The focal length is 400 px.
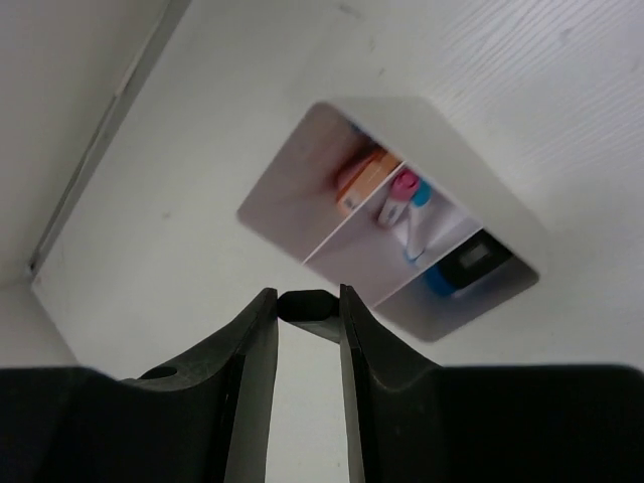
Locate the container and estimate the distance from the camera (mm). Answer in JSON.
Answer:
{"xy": [290, 194], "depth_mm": 261}

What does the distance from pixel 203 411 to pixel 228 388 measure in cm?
1.4

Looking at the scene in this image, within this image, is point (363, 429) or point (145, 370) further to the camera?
point (145, 370)

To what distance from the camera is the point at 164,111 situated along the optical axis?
431 mm

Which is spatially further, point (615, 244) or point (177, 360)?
point (615, 244)

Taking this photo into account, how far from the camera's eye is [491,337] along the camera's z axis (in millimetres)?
323

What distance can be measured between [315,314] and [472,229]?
0.371ft

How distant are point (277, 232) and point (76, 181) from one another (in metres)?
0.471

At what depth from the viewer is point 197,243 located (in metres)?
0.476

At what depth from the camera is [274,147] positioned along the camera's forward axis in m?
0.371

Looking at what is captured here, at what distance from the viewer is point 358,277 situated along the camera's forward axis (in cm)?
26.7

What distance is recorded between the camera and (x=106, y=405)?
0.037 metres

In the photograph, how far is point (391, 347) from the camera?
0.088 meters

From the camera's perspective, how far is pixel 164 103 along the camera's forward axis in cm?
42.6

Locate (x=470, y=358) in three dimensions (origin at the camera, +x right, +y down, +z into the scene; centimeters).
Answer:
(12.6, 9.9, 34.2)

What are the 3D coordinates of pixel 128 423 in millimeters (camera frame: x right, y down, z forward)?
(-21, 19, 41)

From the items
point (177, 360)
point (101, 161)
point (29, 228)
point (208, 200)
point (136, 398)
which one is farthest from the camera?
point (29, 228)

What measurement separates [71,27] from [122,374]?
576mm
